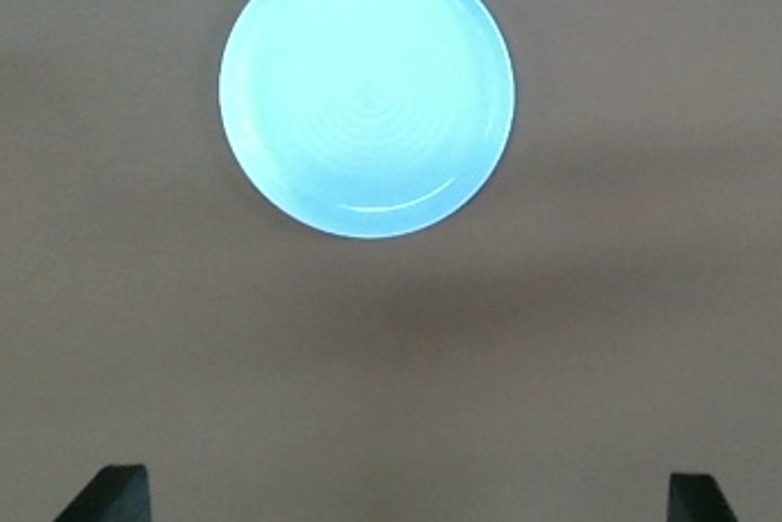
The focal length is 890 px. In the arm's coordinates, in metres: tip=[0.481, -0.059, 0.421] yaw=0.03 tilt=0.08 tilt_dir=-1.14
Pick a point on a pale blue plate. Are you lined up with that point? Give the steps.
Pale blue plate: pixel (368, 92)
Spot straight below the gripper: (433, 144)
Offset right in the picture ≈ -0.040 m
Offset up in the picture ≈ 0.035 m
Picture right, in the arm's axes = (cos(yaw), sin(yaw)) = (cos(0.03), sin(0.03)) = (1.000, 0.030)
Picture up, in the arm's axes = (-sin(yaw), cos(yaw)) = (-0.030, 1.000)
Move = offset right · picture right + offset up · picture up = -0.040 · (1.000, 0.030) + 0.035 · (-0.030, 1.000) = (-0.041, 0.034) m
Goal = tip + move = (0.481, -0.059) + (-0.041, 0.034) = (0.440, -0.025) m
Distance to move = √((-0.041)² + 0.034²) = 0.053 m
Lined up (within 0.02 m)? 0.053 ≥ 0.02, so no
